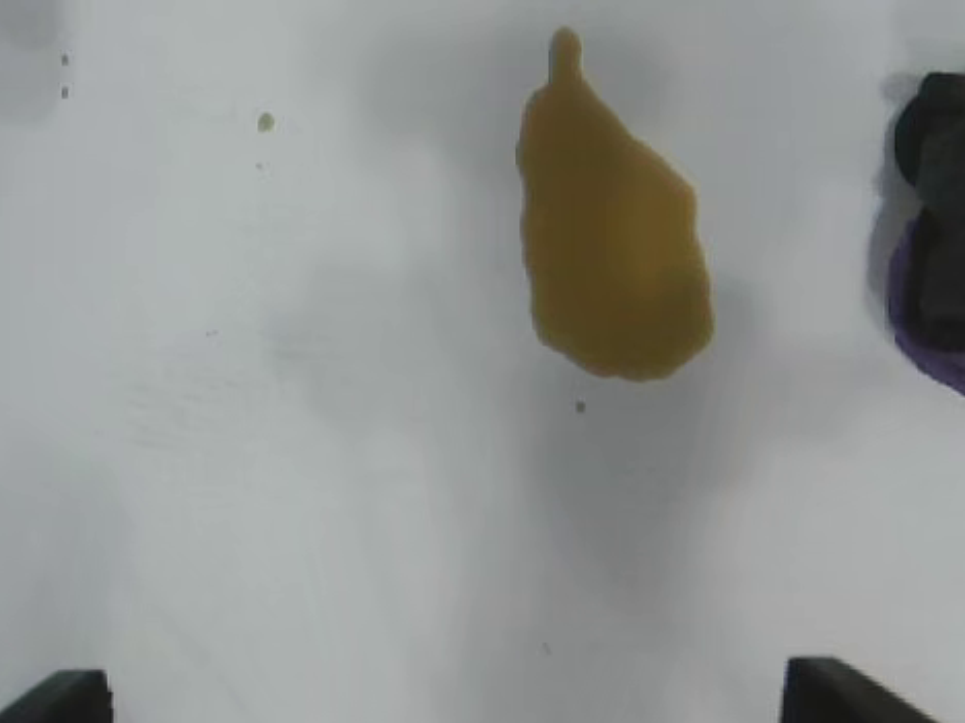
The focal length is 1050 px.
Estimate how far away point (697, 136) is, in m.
0.322
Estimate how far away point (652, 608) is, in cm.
34.2
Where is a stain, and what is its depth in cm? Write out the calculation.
Location: (611, 248)
Opposite edges: (588, 84), (632, 379)
Span in pixels = √((632 − 588)² + (379 − 84)²) = 298 px
Actual span ≈ 9.6 cm
Distance from the camera = focal length × actual span ÷ span in pixels = 1050 × 9.6 ÷ 298 = 33.8 cm
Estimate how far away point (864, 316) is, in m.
0.301
